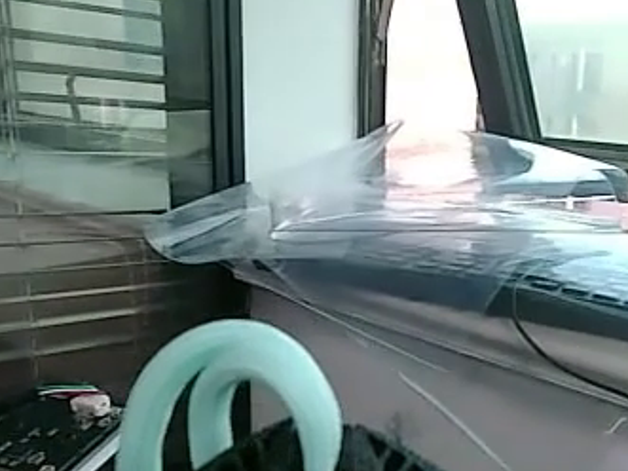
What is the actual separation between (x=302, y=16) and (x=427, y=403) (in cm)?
43.8

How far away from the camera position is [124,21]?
0.831 meters

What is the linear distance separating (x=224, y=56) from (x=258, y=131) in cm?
7.9

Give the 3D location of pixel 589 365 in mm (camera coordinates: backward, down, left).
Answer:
(-525, 81, -171)

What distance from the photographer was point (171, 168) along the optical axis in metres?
0.868

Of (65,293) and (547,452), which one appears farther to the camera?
(65,293)

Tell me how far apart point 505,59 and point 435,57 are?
0.077m

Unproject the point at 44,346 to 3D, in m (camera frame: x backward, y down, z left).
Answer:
(-0.813, 0.104, 0.251)

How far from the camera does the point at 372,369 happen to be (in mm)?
684

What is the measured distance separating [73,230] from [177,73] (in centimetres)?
18.5

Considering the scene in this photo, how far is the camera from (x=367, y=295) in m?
0.677

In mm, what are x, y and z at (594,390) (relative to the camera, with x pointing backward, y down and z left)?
(-531, 97, -177)

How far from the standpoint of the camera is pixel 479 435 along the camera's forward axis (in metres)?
0.608

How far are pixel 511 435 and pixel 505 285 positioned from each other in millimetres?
105

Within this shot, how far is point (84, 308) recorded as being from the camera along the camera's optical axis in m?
0.830

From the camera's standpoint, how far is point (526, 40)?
96.7cm

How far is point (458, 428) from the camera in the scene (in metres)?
0.623

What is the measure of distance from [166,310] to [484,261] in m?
0.369

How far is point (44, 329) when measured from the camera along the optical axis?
2.664ft
